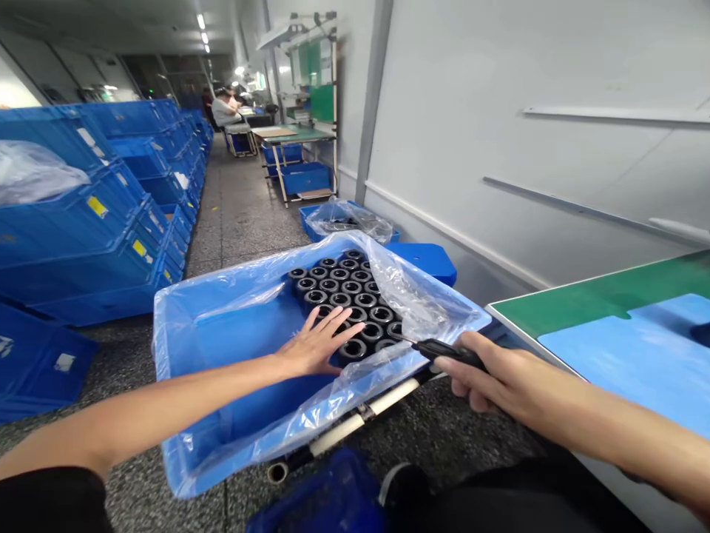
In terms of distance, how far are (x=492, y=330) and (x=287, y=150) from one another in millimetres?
3291

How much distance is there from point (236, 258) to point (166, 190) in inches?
36.18

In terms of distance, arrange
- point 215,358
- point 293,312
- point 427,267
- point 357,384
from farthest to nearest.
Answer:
1. point 427,267
2. point 293,312
3. point 215,358
4. point 357,384

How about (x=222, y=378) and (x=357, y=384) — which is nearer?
(x=222, y=378)

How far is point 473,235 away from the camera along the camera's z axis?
1.282m

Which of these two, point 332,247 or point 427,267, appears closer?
point 332,247

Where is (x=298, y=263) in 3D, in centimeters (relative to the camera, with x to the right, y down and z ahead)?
(-14.7, -1.2, 57.1)

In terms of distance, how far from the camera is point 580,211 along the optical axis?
96.4 centimetres

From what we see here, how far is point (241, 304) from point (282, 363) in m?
0.290

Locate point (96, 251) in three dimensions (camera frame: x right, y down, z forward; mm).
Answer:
(-1062, -85, 777)

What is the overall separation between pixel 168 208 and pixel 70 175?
1.022 m

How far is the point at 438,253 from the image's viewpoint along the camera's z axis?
3.921 feet

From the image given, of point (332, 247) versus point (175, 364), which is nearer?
point (175, 364)

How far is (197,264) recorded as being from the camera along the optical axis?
1.724 m

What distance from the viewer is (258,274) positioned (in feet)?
1.692

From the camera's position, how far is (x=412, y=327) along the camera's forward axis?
0.442 meters

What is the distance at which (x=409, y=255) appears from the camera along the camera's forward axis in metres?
1.198

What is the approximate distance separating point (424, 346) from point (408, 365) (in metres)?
0.114

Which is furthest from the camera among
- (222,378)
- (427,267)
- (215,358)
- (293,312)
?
(427,267)

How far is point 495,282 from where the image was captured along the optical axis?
1.347 meters

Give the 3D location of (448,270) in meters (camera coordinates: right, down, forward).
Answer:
(0.408, 0.024, 1.118)

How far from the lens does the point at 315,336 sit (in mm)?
419

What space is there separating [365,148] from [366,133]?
13.3cm
